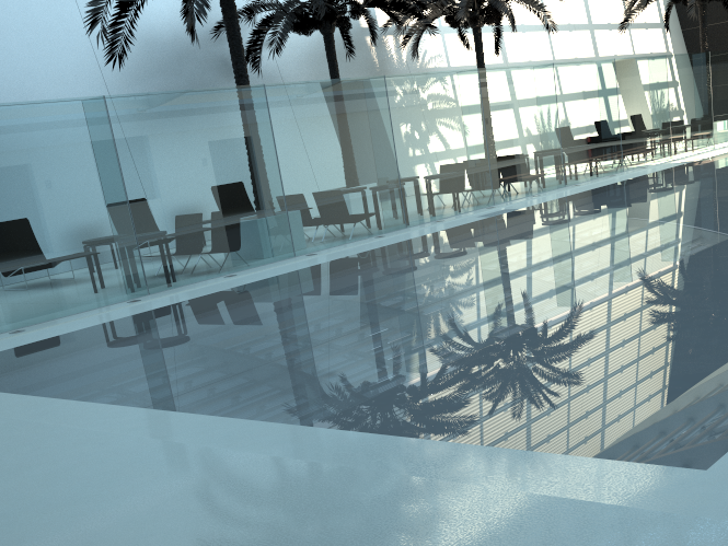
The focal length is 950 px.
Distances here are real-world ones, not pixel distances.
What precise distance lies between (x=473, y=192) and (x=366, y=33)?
31.9 ft

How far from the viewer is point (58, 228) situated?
497 inches

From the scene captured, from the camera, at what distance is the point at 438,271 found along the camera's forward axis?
1186cm

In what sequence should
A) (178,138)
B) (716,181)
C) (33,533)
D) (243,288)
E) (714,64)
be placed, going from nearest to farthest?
1. (33,533)
2. (243,288)
3. (178,138)
4. (716,181)
5. (714,64)

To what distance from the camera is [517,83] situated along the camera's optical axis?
20.4 m

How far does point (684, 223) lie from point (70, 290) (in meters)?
8.13

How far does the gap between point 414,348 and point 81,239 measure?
6616 mm

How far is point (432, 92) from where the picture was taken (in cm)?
1834

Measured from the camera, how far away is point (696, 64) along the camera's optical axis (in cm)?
2699

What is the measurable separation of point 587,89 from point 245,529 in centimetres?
1987

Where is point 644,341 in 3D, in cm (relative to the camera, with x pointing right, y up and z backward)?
(201, -49, -675)

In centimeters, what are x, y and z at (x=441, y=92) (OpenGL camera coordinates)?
(147, 332, -1852)

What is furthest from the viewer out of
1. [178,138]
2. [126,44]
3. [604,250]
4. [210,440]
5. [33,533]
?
[126,44]

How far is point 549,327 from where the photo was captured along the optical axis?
7.71 m

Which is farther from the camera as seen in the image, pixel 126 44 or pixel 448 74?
pixel 448 74

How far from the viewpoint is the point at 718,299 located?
7785 millimetres

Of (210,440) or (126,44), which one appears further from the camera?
(126,44)

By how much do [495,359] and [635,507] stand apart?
122 inches

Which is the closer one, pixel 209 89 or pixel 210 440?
pixel 210 440

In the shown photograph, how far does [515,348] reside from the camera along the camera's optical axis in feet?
23.5

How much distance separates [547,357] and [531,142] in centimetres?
1460

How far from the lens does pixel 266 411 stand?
6460 mm

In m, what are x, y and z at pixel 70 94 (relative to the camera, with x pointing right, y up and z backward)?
(-5.87, 3.50, -20.45)
